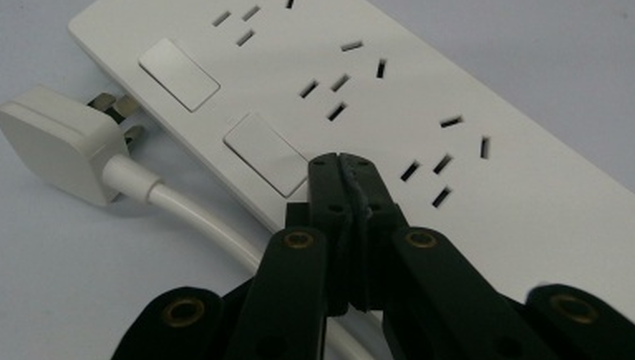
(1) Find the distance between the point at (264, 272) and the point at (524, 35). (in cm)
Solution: 16.1 cm
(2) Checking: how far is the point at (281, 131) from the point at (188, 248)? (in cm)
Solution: 5.6 cm
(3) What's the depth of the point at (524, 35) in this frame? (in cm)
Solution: 15.9 cm
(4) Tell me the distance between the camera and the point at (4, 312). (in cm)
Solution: 12.5 cm
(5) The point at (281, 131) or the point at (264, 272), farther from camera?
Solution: the point at (281, 131)
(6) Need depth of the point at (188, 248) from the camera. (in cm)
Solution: 13.2 cm
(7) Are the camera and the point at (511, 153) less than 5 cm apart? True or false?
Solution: false
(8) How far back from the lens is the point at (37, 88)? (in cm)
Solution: 11.6 cm
